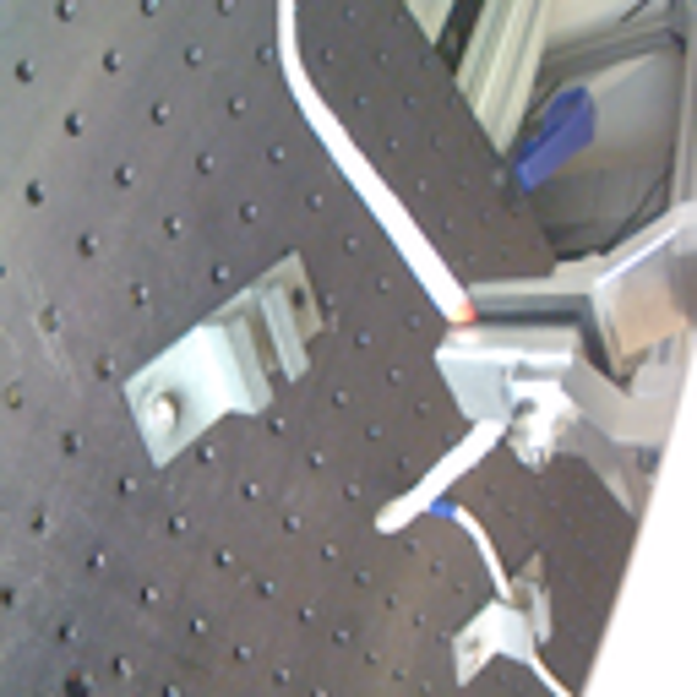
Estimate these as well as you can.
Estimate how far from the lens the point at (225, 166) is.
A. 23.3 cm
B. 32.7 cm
A
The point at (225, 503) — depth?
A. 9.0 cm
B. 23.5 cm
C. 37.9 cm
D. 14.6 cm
B
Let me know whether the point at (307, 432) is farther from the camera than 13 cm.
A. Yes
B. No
A
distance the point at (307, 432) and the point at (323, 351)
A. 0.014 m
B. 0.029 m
B
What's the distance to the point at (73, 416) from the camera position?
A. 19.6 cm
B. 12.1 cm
A
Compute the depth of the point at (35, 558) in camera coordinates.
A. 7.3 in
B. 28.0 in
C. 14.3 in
A
